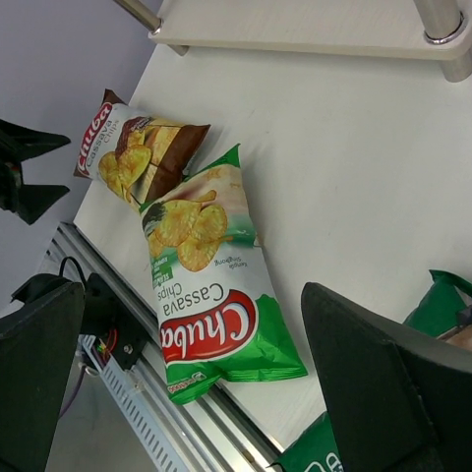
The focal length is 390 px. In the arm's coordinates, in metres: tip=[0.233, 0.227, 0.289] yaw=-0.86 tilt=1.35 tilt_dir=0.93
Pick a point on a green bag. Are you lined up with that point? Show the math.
Green bag: pixel (457, 314)
Going straight down, the gripper lands at: (406, 349)
Error right in the picture: about 0.052 m
Error up in the picture: about 0.017 m
Picture right, in the arm's axes = (cos(yaw), sin(yaw)) = (cos(-0.86), sin(-0.86)) = (0.652, -0.758)
Picture up, in the arm's axes = (-sin(yaw), cos(yaw)) = (0.758, 0.652)
Move = error right * picture right + error up * picture up = 0.052 * (0.652, -0.758) + 0.017 * (0.758, 0.652) = (0.047, -0.028) m
Goal = tip + move = (0.233, 0.227) + (0.047, -0.028) = (0.280, 0.199) m
Length of the move = sqrt(0.047^2 + (-0.028)^2) = 0.055 m
Lined up (within 0.02 m)? 0.055 >= 0.02, so no
